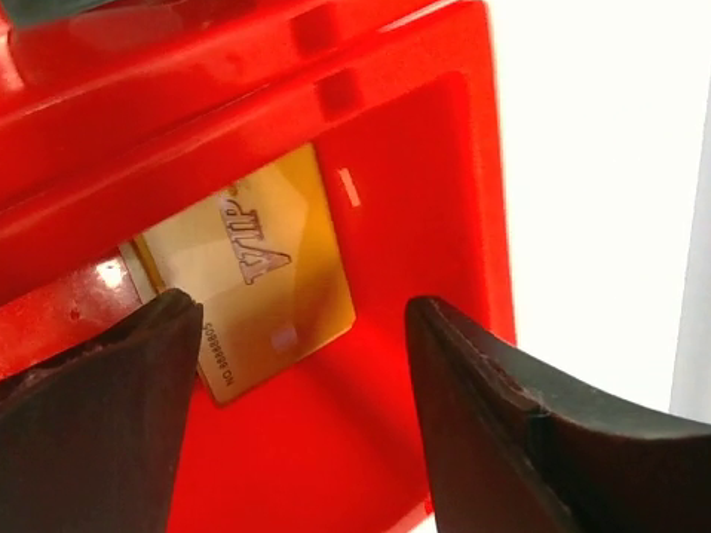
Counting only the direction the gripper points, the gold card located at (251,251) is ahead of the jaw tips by 0.023 meters.
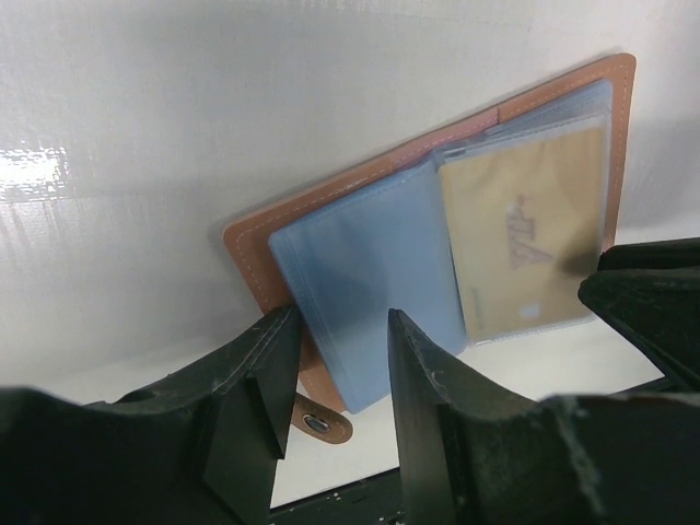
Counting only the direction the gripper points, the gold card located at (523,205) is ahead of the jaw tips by 0.036 meters.
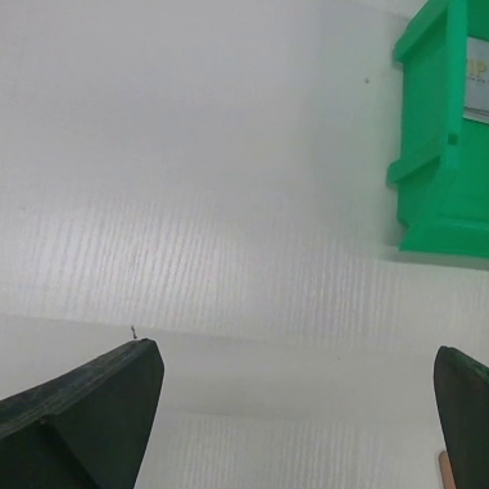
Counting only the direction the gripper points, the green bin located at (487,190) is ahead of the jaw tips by 0.215 meters.
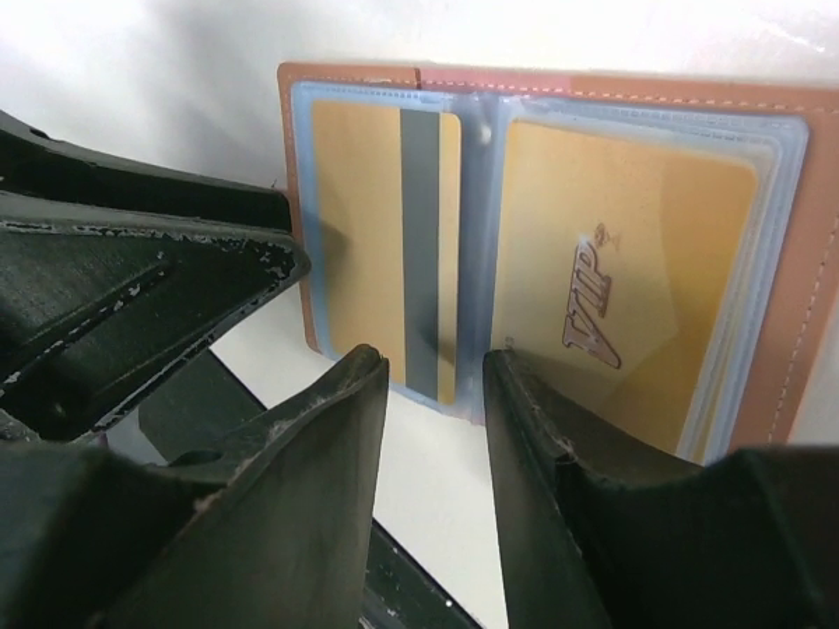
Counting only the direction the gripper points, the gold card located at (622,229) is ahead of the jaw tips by 0.006 meters.
